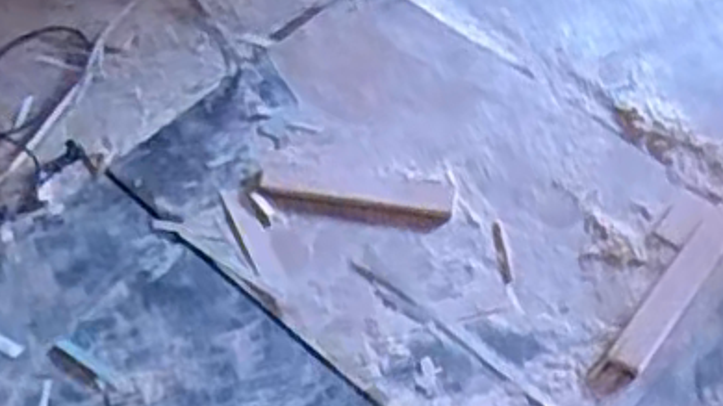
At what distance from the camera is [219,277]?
5.180 feet

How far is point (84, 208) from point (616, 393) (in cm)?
84.2

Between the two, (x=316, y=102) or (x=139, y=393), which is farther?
(x=316, y=102)

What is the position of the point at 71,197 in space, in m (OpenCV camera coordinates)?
(-0.446, -0.010, 1.651)

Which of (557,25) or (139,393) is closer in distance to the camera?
(139,393)

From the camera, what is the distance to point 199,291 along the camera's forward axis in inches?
61.60

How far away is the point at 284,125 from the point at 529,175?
1.357ft

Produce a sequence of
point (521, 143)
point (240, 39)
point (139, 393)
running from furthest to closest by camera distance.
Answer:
1. point (240, 39)
2. point (521, 143)
3. point (139, 393)

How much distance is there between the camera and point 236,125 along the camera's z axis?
1758 millimetres

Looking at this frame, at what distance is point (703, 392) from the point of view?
142.5 centimetres

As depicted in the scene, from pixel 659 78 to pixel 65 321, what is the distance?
40.77 inches

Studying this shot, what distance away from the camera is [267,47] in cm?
186.9

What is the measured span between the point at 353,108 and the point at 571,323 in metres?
0.54

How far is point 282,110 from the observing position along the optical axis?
177.7cm

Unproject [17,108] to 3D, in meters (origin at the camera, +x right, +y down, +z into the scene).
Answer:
(-0.575, -0.160, 1.795)

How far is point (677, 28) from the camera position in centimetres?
183.3

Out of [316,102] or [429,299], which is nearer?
[429,299]

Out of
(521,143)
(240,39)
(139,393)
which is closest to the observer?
(139,393)

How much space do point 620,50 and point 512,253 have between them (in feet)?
1.50

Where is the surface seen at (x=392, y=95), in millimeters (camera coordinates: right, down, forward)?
(53, -185, 1793)

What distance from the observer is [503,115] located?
68.73 inches

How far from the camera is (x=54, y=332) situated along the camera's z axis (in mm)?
1534

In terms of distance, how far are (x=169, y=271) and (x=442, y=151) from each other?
18.63 inches
